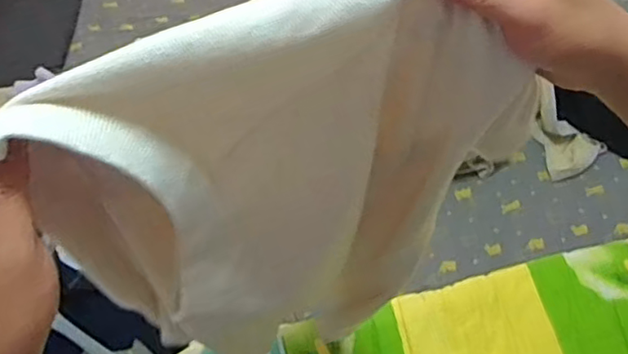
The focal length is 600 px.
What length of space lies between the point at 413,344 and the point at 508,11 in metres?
0.81

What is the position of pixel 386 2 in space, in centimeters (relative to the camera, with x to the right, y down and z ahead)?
(3.9, -9.1, 30.4)

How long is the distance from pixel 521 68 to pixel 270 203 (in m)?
0.18

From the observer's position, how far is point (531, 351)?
1.00 m

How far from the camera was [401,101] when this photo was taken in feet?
1.31

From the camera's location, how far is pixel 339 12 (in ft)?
1.00

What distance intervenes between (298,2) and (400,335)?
2.724 ft

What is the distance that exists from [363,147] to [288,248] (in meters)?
0.10

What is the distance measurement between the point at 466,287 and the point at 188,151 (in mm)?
830

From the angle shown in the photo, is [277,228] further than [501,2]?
Yes

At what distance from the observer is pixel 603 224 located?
1222mm

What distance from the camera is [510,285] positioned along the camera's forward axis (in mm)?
1065

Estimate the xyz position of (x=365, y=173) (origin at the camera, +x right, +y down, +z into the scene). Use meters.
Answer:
(0.038, -0.003, 0.419)

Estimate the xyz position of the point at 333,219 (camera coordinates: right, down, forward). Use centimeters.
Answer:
(1.7, 3.0, 44.9)

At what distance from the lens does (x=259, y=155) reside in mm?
369

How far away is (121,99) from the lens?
1.044ft

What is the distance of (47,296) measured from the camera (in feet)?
1.07

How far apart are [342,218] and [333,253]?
0.132 ft

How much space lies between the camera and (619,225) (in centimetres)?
121.2
